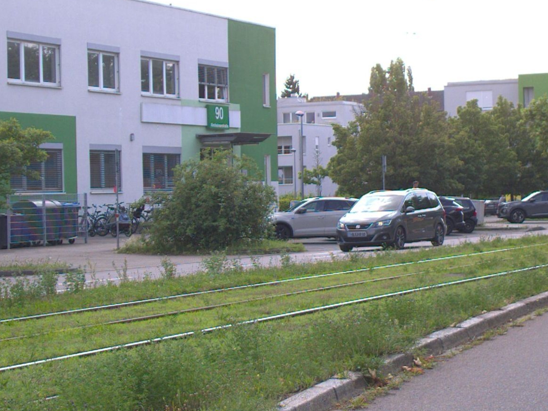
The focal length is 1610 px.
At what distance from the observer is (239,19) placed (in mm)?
71312

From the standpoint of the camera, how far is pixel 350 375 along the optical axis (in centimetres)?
1155

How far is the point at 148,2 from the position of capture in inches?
2514

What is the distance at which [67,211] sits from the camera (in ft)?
164

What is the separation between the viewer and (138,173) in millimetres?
62922

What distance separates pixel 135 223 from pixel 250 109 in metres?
16.9

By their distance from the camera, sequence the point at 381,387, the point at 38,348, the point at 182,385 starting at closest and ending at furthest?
the point at 182,385, the point at 381,387, the point at 38,348

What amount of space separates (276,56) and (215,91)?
13.1 feet

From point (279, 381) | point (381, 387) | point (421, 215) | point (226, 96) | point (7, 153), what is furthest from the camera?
point (226, 96)

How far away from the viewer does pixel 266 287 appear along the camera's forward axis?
24874 mm

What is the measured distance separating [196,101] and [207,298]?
147 feet

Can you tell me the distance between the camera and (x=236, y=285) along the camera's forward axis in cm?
2507

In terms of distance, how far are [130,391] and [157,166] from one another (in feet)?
180

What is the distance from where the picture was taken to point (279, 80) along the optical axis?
75.5 meters

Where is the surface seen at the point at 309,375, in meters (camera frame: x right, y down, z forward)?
(0.24, 1.15, 10.96)

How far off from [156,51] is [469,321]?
4936 cm

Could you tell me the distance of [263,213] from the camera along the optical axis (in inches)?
1818

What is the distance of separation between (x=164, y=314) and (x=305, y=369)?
8467 mm

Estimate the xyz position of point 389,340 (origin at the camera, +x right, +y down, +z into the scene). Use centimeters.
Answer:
(92, 107, 1285)

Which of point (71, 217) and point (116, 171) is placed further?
point (116, 171)

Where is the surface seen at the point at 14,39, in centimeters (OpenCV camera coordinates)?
(-892, -567, 5525)

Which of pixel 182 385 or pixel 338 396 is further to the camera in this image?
pixel 338 396

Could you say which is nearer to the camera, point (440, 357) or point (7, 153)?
point (440, 357)
